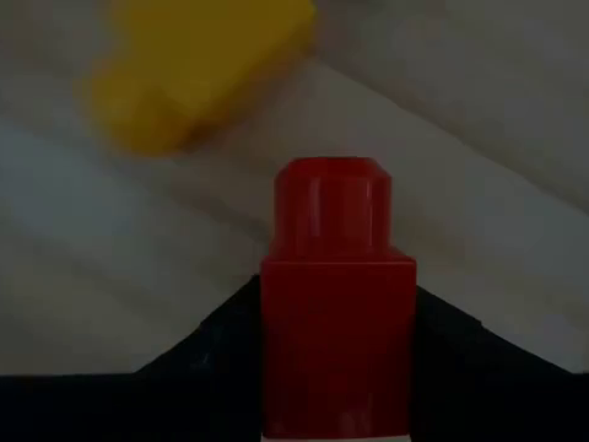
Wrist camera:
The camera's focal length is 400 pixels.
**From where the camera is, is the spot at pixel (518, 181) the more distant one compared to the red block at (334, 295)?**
Yes

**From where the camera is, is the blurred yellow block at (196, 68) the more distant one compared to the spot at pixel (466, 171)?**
No

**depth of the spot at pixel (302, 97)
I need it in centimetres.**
About 12.2 cm

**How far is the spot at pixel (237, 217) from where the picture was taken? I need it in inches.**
About 5.1 in

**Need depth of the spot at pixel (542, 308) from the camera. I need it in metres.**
About 0.134 m

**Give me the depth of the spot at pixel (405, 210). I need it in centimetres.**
About 12.8 cm

